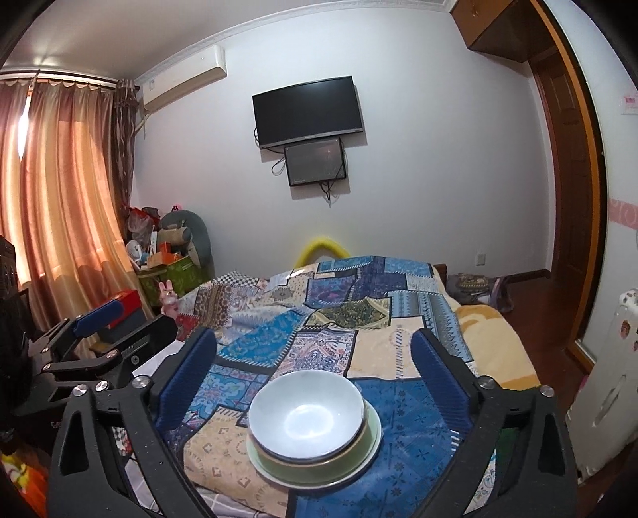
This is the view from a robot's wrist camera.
**Question:** How far is the spot at pixel [515, 201] from where the picture was taken? Tell me briefly.
**Answer:** The spot at pixel [515, 201] sits 1.45 m from the camera.

**Question:** The spot at pixel [415, 299] or the spot at pixel [469, 114], which one's closer? Answer in a sentence.
**Answer:** Of the two, the spot at pixel [469, 114] and the spot at pixel [415, 299], the one nearest the camera is the spot at pixel [415, 299].

**Question:** What's the 3D distance the spot at pixel [469, 114] to the spot at pixel [515, 201]? Answer in a sentence.
**Answer:** The distance of the spot at pixel [469, 114] from the spot at pixel [515, 201] is about 0.78 m.

**Question:** Say which is more distant from the camera: the spot at pixel [208, 242] or the spot at pixel [452, 383]. Answer in a sentence.
**Answer:** Comparing the spot at pixel [208, 242] with the spot at pixel [452, 383], the object at greater depth is the spot at pixel [208, 242].

